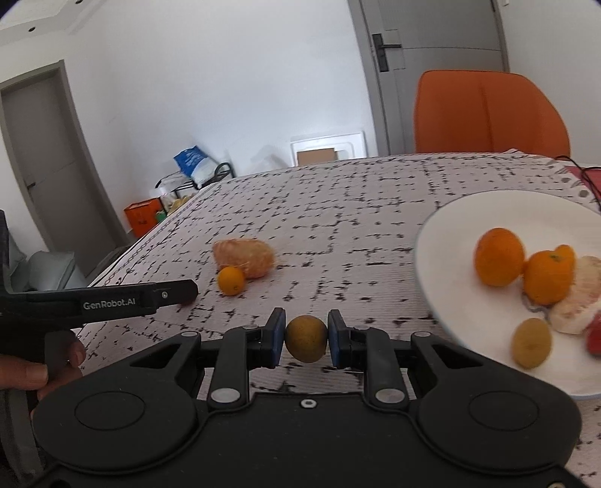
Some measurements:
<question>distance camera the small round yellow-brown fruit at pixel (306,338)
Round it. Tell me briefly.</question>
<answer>11 cm, roughly.</answer>
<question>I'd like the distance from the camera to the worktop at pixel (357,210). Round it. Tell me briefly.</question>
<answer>31 cm or so.</answer>
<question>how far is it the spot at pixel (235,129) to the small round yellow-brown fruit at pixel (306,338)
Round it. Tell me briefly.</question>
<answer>Around 190 cm, point to point.</answer>
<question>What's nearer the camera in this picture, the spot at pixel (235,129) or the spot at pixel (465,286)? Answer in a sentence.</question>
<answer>The spot at pixel (465,286) is the nearer one.</answer>
